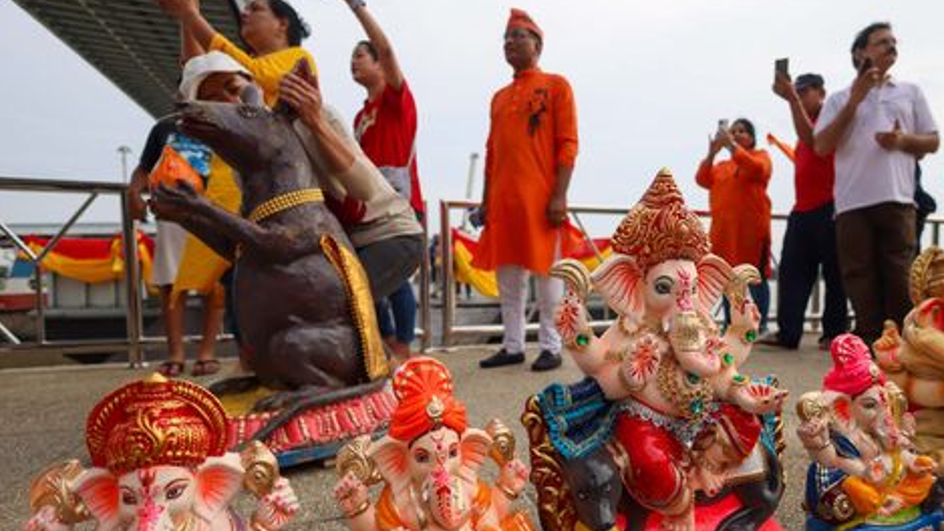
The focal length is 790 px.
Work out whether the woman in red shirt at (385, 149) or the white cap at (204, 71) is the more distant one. Looks like the woman in red shirt.
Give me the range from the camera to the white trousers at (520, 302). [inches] Somewhere near 175.6 in.
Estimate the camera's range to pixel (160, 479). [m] Close to 1.299 m.
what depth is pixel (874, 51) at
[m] Estimated at 3.758 m.
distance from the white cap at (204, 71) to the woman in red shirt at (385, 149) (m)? Best guess: 1.358 m.
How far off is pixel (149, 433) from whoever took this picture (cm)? Its depth is about 129.1 cm.
